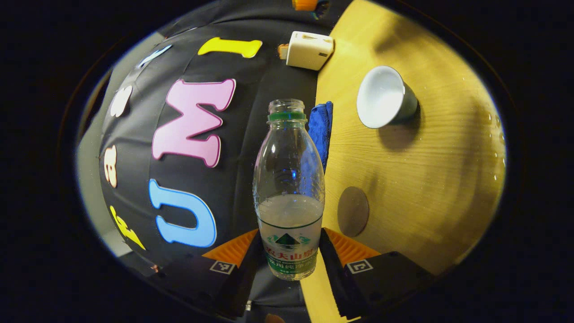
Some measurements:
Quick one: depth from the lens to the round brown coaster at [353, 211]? 7.3 in
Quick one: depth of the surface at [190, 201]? 17.2 in
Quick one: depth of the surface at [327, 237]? 4.5 in
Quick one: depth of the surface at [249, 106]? 18.7 in
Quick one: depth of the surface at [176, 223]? 16.6 in
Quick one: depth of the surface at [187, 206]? 17.1 in
